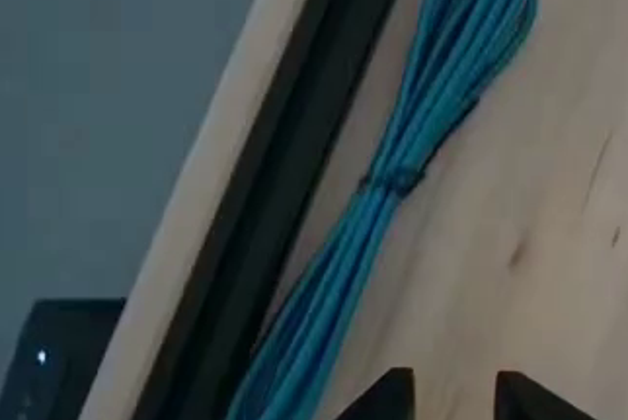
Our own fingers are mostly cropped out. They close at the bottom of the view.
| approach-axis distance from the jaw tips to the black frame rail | 7 cm |
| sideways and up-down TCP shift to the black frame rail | 5 cm left, 1 cm up |
